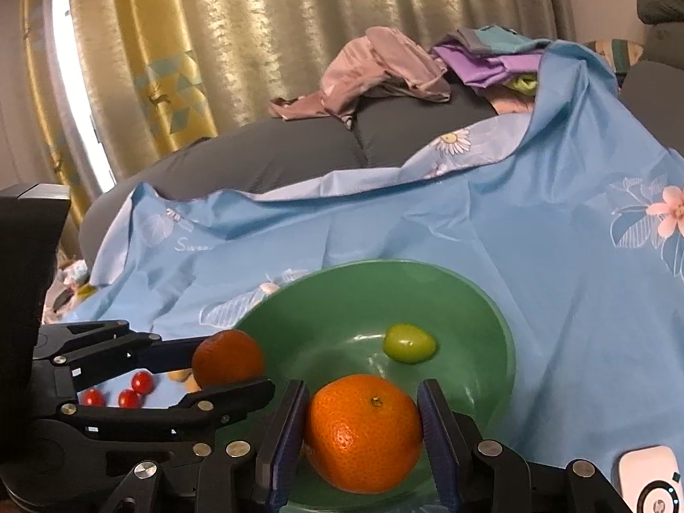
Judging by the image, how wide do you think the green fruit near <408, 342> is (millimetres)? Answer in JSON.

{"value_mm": 32}

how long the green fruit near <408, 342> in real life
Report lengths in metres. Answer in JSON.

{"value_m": 0.045}

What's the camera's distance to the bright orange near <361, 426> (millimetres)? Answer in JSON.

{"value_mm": 97}

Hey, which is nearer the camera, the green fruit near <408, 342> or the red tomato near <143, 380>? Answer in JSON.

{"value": "green fruit"}

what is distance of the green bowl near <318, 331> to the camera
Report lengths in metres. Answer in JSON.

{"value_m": 0.293}

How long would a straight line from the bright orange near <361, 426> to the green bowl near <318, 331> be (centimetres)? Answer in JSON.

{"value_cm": 20.0}

